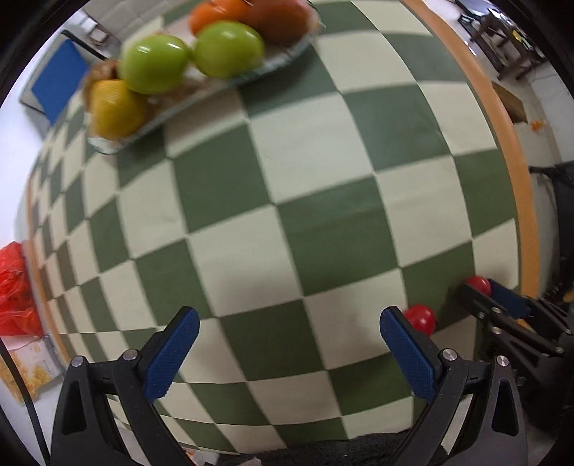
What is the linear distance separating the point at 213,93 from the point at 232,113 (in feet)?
0.087

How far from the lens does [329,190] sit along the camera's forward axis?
15.8 centimetres

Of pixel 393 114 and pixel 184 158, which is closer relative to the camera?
pixel 393 114

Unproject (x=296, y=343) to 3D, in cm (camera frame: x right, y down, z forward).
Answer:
(0.7, 8.5, 17.3)

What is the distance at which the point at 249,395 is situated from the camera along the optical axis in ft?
0.613

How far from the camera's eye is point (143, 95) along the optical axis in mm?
131

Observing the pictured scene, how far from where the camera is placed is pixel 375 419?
17.5 centimetres

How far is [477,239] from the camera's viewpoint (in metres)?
0.144

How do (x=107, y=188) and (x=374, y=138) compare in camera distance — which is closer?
(x=374, y=138)

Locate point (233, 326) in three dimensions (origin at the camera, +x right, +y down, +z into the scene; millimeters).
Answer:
(-48, 72, 179)

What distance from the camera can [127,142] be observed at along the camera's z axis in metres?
0.146

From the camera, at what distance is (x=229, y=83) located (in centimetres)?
13.1

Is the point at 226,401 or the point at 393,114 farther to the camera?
the point at 226,401

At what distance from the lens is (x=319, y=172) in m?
0.157

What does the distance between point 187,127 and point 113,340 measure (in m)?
0.284

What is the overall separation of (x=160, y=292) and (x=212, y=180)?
119mm

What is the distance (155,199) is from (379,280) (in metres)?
0.209
